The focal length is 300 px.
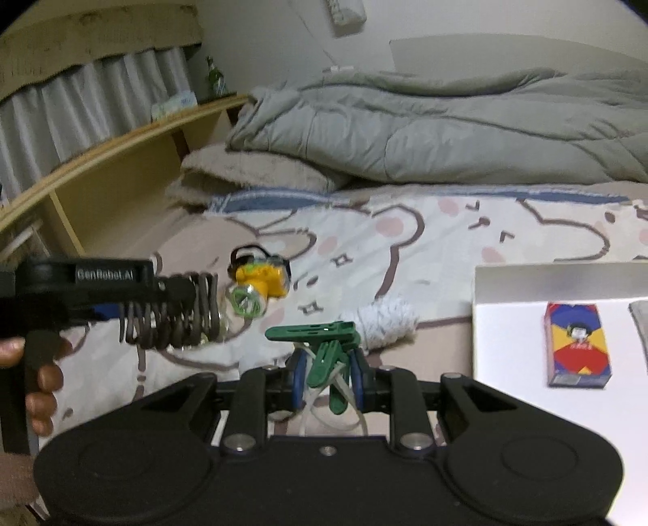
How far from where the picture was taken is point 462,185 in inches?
23.73

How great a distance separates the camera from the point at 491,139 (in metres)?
0.55

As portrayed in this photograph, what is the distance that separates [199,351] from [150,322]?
0.533 feet

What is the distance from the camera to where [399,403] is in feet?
0.24

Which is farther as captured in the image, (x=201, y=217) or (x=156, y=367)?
(x=201, y=217)

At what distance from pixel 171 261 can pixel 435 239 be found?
0.49 m

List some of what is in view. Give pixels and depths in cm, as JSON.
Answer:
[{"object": "colourful card box", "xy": [577, 344], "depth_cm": 19.4}, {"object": "white tray", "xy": [506, 283], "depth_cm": 27.7}, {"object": "white rolled cloth", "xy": [385, 319], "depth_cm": 27.4}]

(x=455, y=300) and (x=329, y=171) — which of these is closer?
(x=455, y=300)

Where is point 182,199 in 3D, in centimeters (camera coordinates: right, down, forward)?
(-43.5, -24.0, 78.7)

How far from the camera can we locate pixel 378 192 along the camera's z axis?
66.9 centimetres

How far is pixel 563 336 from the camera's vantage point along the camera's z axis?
20.7 centimetres

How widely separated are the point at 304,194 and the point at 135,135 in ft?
1.69

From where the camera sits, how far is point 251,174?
0.68m

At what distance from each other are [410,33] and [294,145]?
74.1 centimetres

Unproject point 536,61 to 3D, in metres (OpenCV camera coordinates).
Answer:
(0.766, -0.820, 0.692)

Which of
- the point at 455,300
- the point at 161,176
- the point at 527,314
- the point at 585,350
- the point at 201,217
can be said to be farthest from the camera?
the point at 161,176

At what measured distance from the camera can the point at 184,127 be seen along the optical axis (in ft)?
3.30

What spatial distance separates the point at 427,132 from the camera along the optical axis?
24.31 inches
